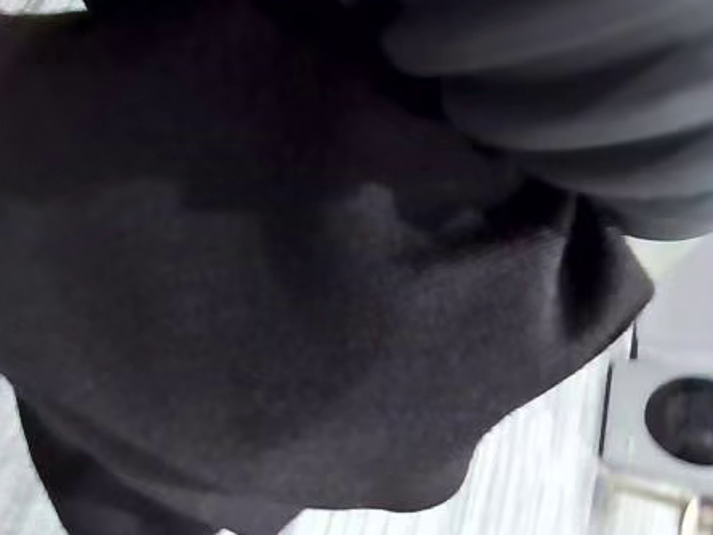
Quick one: depth of the point at (361, 495)?
7.8 cm
What distance is the point at (451, 317) from the camera at?
6.8 cm
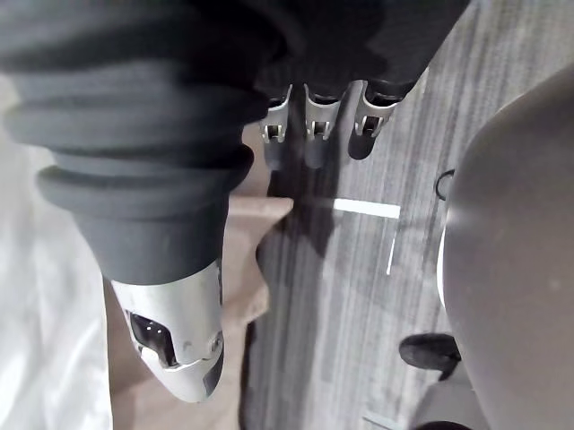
Quick one: depth of the point at (274, 254)?
75.2 cm
What distance is the point at (519, 62) from the camera at?
48.7 cm
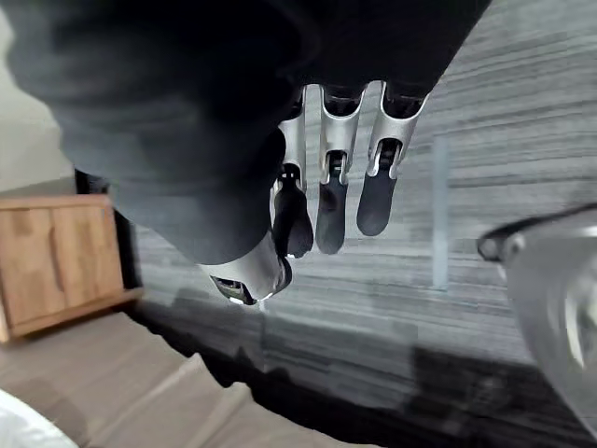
Quick one: depth of the point at (291, 290)?
76.4 cm
What distance is the point at (101, 346) from the camera at?
91.4 cm
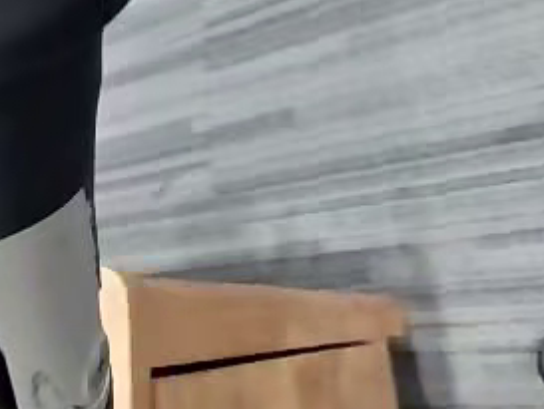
Quick one: depth of the point at (503, 158)?
63.4 cm
What distance is the point at (485, 244) from the camera at?
63.2 cm
